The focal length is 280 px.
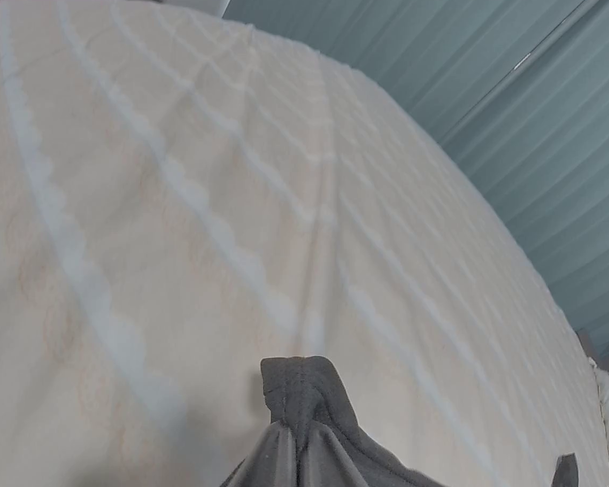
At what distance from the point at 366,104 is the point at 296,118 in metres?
0.40

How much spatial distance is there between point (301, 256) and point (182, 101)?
0.580 ft

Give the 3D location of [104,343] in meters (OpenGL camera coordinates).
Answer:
(-0.081, -0.038, -0.091)

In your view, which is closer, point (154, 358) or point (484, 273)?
point (154, 358)

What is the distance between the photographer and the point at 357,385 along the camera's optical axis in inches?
5.72

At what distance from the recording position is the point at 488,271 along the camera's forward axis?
1.404 feet

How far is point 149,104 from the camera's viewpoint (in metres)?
0.20

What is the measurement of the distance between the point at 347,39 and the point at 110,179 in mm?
1640

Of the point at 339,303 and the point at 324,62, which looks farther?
the point at 324,62

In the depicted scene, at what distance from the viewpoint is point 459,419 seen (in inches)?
6.85

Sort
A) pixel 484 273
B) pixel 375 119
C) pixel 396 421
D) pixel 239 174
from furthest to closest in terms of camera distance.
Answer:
pixel 375 119 → pixel 484 273 → pixel 239 174 → pixel 396 421

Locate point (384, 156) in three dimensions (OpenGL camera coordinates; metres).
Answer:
(0.126, 0.140, -0.432)

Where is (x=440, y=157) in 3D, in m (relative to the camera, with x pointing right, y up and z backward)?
(0.430, 0.282, -0.828)

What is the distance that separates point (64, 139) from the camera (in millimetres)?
136

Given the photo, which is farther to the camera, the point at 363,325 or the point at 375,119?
the point at 375,119

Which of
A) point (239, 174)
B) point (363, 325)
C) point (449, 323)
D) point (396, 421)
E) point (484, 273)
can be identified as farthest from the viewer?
point (484, 273)

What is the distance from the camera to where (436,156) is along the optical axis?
783mm

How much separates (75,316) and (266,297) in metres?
0.09

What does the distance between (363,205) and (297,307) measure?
161 millimetres

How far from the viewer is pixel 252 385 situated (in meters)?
0.11

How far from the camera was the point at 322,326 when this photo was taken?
0.15 m

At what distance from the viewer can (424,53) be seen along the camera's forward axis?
1.16 m

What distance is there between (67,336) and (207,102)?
0.761ft
